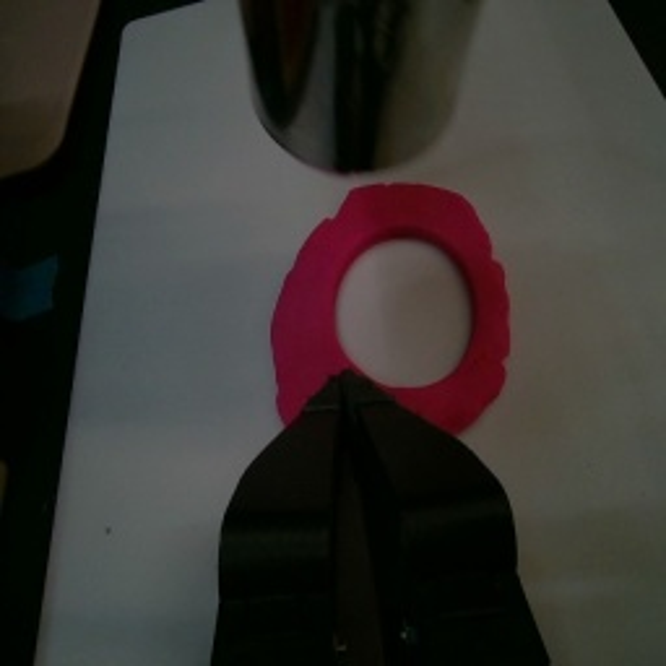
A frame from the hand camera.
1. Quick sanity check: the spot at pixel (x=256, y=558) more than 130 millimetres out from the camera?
no
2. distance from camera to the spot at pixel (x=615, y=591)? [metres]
I'd say 0.124 metres.
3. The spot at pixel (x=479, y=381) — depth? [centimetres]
The spot at pixel (x=479, y=381) sits about 14.7 centimetres away.
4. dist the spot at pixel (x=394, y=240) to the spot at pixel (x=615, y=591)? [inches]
Around 4.8 inches.
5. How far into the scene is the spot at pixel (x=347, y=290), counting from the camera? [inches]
The camera is 6.7 inches from the spot at pixel (x=347, y=290).
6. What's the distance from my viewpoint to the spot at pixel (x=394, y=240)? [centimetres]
The spot at pixel (x=394, y=240) sits about 17.7 centimetres away.
